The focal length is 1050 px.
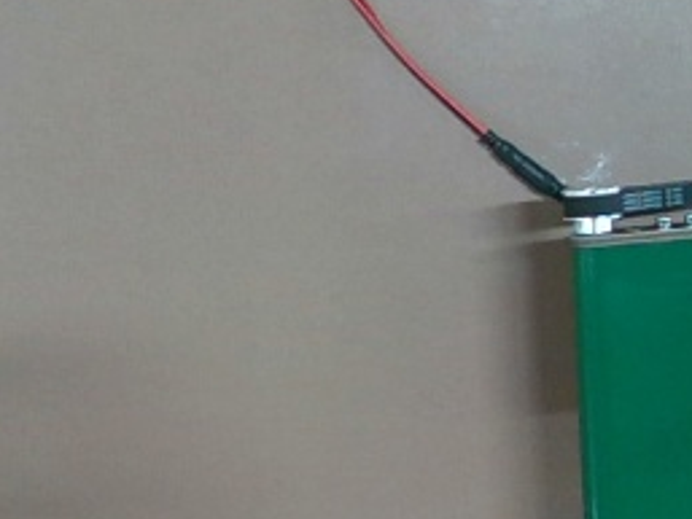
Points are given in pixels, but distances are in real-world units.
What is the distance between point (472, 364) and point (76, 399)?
0.220m

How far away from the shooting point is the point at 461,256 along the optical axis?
1.874 ft

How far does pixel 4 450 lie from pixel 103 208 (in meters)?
0.149

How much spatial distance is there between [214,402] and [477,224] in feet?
0.569

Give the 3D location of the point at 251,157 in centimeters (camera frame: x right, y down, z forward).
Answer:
(-5.1, -5.4, 55.9)

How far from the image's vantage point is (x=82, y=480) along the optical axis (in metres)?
0.574

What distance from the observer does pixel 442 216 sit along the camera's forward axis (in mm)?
568

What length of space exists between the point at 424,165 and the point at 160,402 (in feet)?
0.635

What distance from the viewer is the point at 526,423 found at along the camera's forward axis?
584 mm

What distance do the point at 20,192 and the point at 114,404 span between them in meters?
0.127

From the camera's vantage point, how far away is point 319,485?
0.582 metres

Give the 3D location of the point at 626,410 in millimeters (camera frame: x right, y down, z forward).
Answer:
(135, 74, 515)

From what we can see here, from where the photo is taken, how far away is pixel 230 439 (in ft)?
1.890

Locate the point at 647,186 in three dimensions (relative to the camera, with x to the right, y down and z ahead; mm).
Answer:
(144, -34, 515)

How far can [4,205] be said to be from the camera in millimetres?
554

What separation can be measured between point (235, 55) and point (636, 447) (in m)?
0.284

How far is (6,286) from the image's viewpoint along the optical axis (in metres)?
0.559

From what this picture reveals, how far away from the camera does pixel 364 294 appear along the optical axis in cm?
57.1
